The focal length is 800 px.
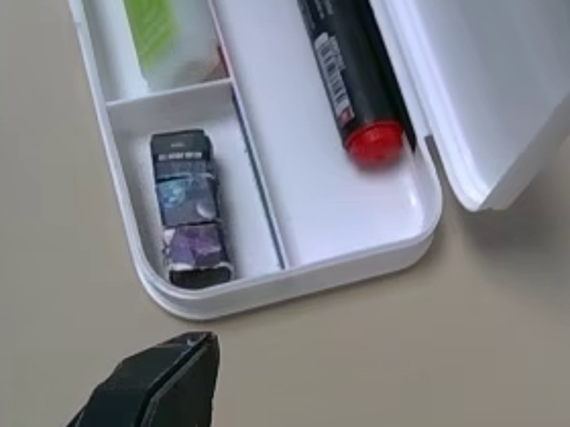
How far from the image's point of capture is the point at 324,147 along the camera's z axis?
24.3 centimetres

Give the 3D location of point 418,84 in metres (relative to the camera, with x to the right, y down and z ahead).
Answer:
(0.039, -0.038, 0.239)

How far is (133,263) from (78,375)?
33 mm

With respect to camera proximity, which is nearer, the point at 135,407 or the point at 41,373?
the point at 135,407

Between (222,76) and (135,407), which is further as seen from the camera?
(222,76)

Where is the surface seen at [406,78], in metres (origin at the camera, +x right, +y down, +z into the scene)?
(0.036, -0.040, 0.242)

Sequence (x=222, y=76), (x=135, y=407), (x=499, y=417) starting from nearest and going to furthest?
(x=135, y=407), (x=499, y=417), (x=222, y=76)

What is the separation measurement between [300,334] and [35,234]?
78 millimetres

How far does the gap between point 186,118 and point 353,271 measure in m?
0.068

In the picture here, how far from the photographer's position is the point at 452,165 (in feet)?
0.736

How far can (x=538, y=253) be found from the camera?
0.234 metres

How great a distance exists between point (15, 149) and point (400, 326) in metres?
0.121

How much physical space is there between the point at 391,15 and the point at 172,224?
0.306 ft

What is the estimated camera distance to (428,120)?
234 millimetres

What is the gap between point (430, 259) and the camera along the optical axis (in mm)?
233

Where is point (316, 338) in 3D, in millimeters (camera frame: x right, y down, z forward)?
(9, 35, 221)

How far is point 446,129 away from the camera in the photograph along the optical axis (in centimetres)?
23.0

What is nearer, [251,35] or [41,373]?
[41,373]

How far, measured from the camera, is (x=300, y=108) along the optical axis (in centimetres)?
24.9

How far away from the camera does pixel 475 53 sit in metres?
0.221

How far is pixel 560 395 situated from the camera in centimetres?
21.4

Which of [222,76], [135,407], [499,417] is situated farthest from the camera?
[222,76]

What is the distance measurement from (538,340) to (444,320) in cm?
2.8
